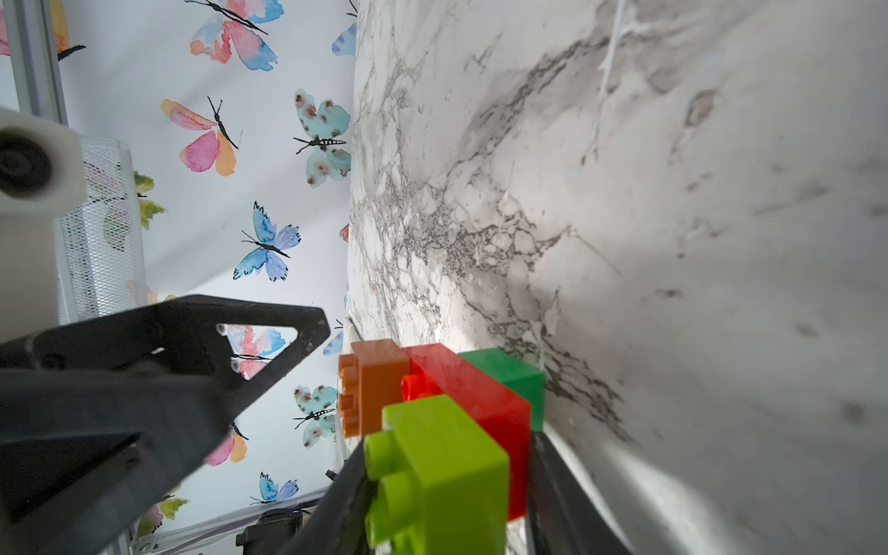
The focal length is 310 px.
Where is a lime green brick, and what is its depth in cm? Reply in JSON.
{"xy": [439, 467], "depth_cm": 6.2}
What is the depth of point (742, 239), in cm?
6.0
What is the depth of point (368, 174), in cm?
40.0
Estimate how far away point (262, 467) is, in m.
0.735
